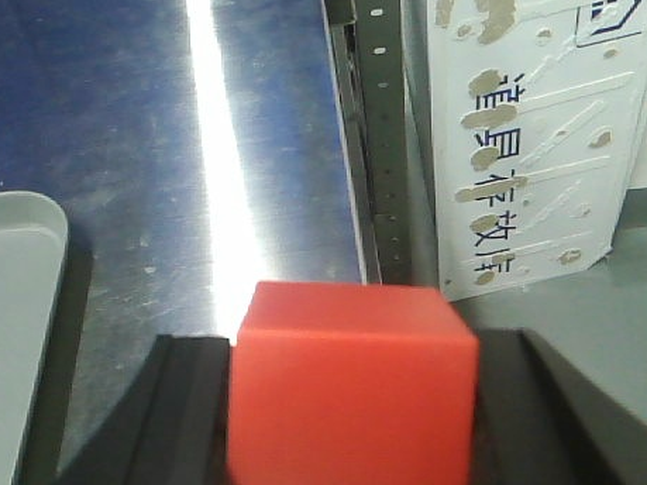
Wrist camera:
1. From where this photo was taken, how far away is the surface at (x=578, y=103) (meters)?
~0.910 m.
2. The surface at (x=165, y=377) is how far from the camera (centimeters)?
~10.2 cm.
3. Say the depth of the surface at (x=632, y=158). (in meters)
~1.010 m.
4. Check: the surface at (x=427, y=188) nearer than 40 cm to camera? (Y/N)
N.
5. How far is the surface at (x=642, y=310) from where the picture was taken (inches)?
~44.5 in.
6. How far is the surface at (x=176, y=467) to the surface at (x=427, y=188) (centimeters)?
~99.6 cm.
